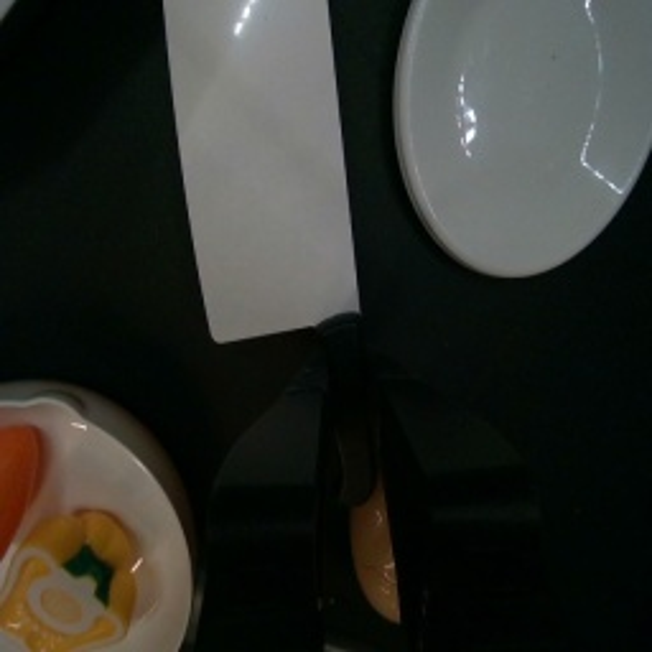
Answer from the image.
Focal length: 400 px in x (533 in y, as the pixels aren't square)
[request] Say the depth of the point at (64, 245).
[reply] 0.134 m
[request] Find the distance between the point at (133, 360) and the point at (184, 408).
[reply] 0.022 m
[request] Give me the direct distance from the point at (105, 233) to the point at (108, 187).
[reply] 0.011 m
